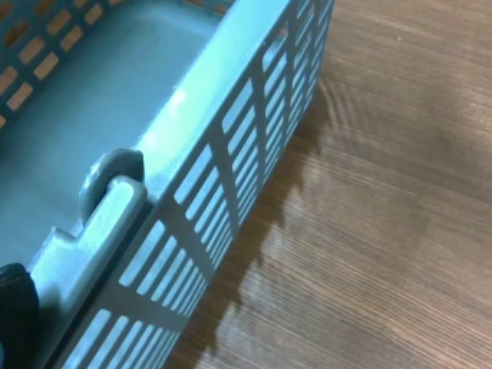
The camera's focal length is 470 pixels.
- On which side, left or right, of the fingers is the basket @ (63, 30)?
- Left
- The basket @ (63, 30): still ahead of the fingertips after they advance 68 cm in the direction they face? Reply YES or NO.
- NO
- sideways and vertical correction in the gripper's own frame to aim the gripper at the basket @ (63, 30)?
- Left 20.5 cm, then down 4.0 cm
